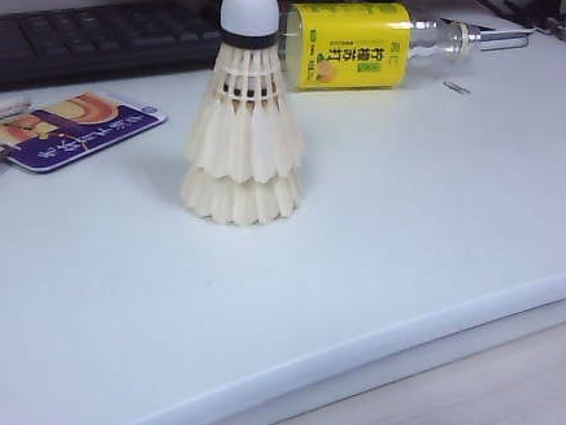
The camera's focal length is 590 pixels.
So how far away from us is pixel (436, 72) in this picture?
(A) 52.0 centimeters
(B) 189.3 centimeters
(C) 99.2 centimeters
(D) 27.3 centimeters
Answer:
(A)
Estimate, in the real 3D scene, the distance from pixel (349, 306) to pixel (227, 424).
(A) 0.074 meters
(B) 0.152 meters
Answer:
(A)
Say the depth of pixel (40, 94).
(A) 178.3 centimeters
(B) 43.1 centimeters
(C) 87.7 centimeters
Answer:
(B)
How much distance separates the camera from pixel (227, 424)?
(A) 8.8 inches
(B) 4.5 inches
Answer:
(A)
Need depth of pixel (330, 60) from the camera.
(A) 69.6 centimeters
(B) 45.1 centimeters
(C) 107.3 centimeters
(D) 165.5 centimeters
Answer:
(B)
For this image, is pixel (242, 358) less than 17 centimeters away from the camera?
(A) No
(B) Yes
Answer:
(A)
